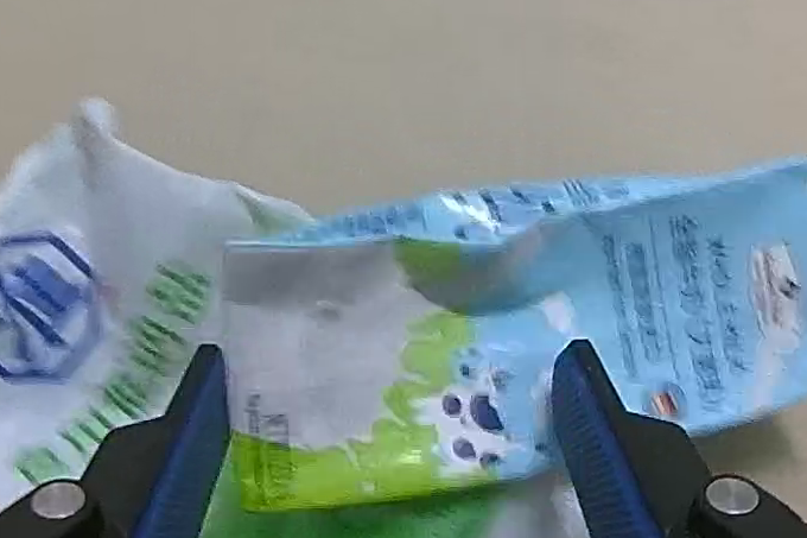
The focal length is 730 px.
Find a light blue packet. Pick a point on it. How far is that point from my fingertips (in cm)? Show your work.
Where the fingertips would meet: at (400, 370), depth ≈ 12.9 cm
Light blue packet: at (389, 343), depth ≈ 12.6 cm
Ahead = object depth − fingertip depth = 12.6 − 12.9 = -0.3 cm
Right of the fingertips ≈ -0.2 cm
Down from the fingertips ≈ -0.6 cm
Straight-line distance = √(ahead² + right² + down²) = √((-0.3)² + (-0.2)² + (-0.6)²) = 0.7 cm
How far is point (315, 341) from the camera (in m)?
0.12
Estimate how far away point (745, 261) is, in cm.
13.2
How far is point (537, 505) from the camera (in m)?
0.12
